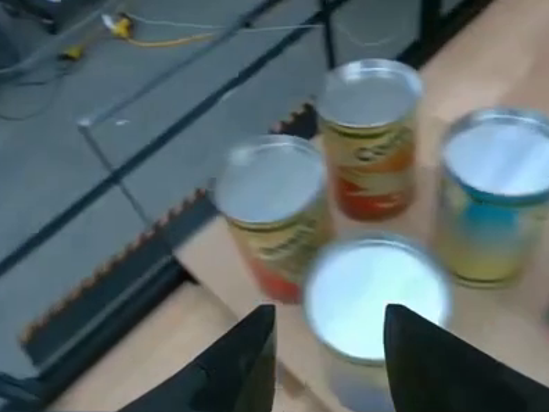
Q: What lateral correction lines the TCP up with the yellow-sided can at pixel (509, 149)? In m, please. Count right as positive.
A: +0.114
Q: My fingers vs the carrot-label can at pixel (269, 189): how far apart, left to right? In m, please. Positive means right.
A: -0.021
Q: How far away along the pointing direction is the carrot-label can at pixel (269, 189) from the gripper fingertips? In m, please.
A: 0.165
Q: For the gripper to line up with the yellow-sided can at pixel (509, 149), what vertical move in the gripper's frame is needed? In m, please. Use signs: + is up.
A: +0.020
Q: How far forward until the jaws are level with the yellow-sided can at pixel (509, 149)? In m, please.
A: 0.157
